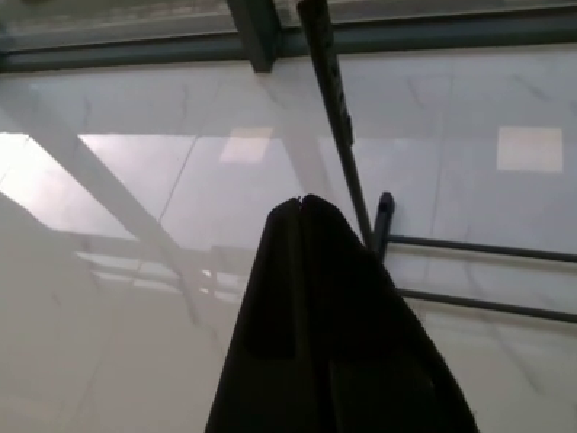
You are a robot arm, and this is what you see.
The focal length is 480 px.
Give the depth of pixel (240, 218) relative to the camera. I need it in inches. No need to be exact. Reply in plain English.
The camera sees pixel (240, 218) at a depth of 56 inches.

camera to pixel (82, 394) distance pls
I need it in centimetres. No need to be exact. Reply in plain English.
In this image, the depth of pixel (82, 394) is roughly 125 centimetres.

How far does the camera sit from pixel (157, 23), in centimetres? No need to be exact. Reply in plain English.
In this image, the depth of pixel (157, 23) is roughly 183 centimetres.

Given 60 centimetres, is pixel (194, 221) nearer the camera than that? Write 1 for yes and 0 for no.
0

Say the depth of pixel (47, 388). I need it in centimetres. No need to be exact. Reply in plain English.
Looking through the camera, pixel (47, 388) is about 129 centimetres away.

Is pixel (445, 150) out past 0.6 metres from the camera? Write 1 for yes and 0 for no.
1

